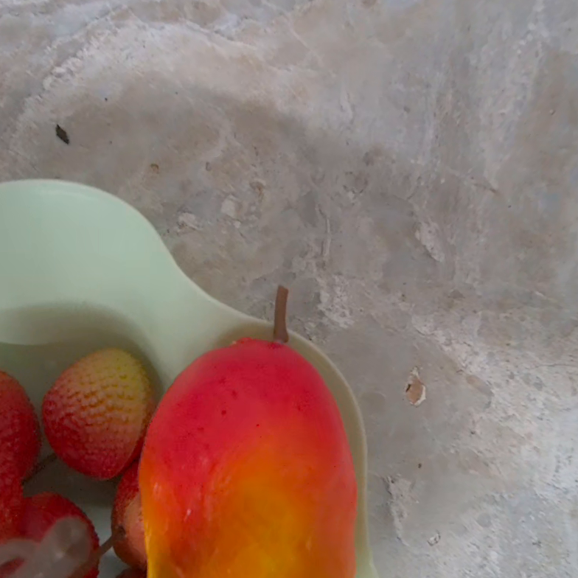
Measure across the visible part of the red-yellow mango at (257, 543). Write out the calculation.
Actual size ≈ 4.6 cm
Edge pixels: (145, 546), (354, 541)
Size in the image = √((354 - 145)² + (546 - 541)²) = 209 px
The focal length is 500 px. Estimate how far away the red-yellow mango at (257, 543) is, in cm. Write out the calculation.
Distance from the camera = focal length × actual size / size in the image = 500 × 4.6 / 209 = 11.0 cm
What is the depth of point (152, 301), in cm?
13.7
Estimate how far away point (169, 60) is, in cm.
18.0
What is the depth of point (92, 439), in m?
0.150
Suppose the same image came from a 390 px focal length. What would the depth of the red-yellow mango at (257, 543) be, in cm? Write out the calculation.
Distance from the camera = focal length × actual size / size in the image = 390 × 4.6 / 209 = 8.6 cm
